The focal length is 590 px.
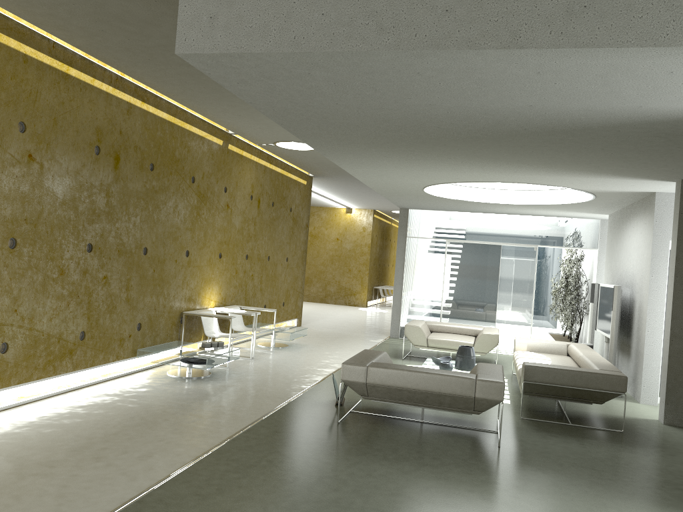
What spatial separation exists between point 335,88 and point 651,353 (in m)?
5.76

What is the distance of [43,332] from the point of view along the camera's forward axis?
5491 mm

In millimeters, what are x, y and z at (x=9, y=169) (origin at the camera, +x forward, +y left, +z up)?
(4981, 2794, 733)

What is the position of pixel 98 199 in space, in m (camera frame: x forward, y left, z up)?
(6.11, 2.51, 0.59)

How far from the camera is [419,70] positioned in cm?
356

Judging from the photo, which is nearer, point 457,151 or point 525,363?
point 457,151

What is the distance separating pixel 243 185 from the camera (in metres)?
9.55

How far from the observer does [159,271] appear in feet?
24.0

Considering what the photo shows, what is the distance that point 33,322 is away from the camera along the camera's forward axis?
5369 mm

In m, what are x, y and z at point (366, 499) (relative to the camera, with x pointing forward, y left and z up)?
(3.81, -0.16, -1.57)

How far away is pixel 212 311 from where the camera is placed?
8.40m

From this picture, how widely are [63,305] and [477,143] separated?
13.9 feet

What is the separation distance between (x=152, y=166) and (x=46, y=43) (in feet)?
6.56

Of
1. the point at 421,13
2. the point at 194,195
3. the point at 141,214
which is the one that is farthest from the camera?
the point at 194,195

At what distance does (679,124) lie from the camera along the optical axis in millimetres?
4297

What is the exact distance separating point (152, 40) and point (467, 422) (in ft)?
15.2

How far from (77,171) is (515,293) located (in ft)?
28.2

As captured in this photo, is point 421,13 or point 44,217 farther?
point 44,217

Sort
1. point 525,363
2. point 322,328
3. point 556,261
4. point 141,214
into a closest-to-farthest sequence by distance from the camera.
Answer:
point 525,363, point 141,214, point 322,328, point 556,261

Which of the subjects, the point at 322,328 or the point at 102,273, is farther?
the point at 322,328

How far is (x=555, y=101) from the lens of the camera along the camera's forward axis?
13.0 feet

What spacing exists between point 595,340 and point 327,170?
6.18m

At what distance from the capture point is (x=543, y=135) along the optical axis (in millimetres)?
4974
